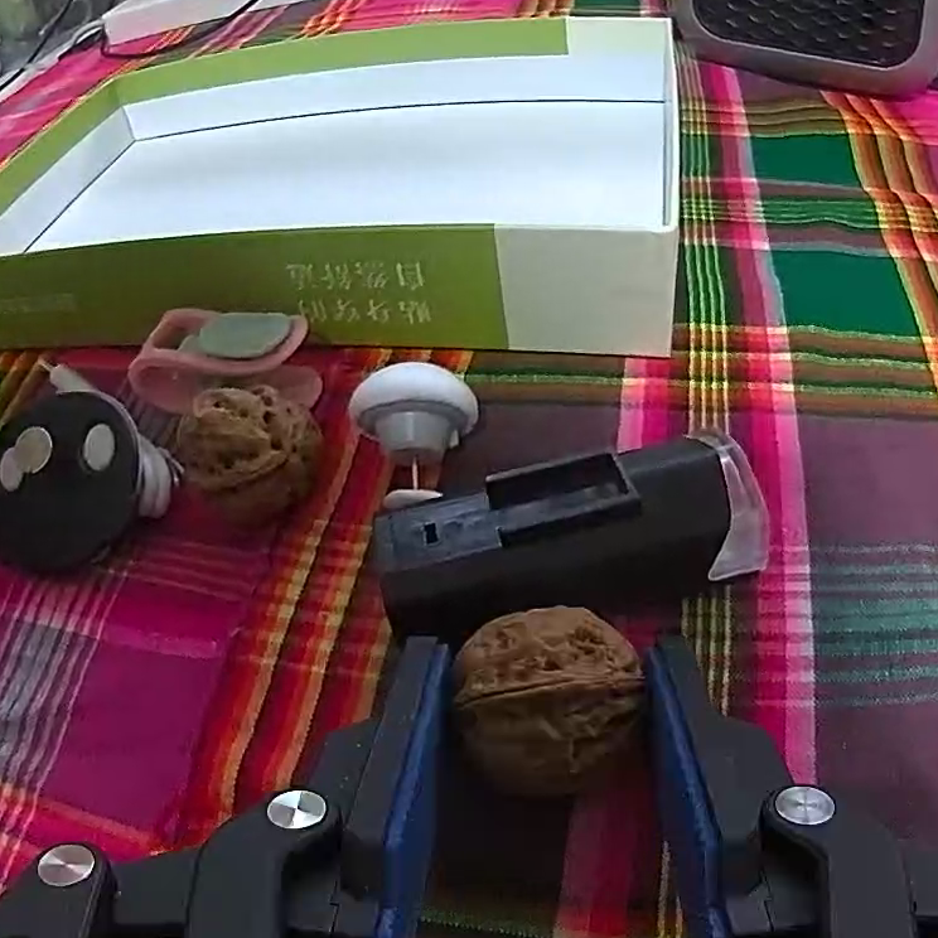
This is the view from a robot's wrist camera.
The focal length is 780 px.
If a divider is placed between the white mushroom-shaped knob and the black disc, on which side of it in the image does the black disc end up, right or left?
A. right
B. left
B. left
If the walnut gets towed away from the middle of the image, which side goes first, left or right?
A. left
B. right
A. left
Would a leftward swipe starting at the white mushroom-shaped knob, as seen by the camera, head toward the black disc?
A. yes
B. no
A. yes
